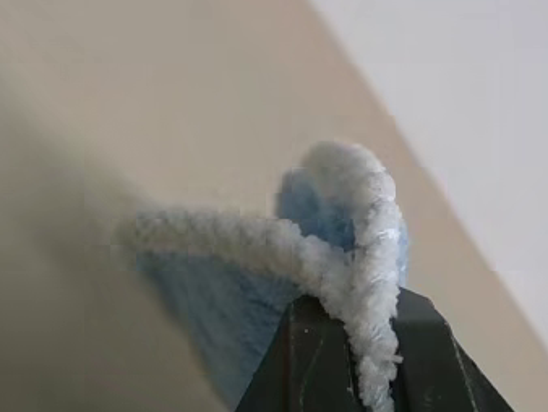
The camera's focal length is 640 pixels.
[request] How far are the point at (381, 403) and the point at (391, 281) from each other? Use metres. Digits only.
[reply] 0.016
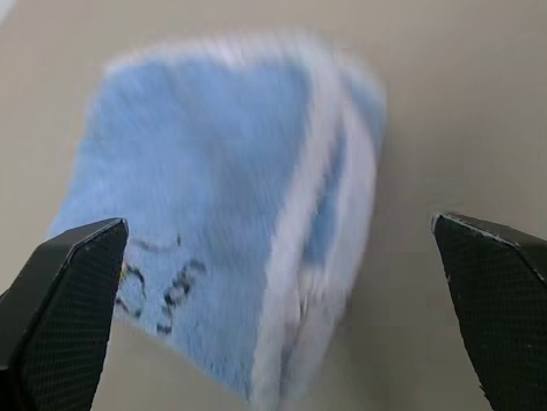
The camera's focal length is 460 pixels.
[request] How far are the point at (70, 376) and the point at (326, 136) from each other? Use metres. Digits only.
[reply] 0.084
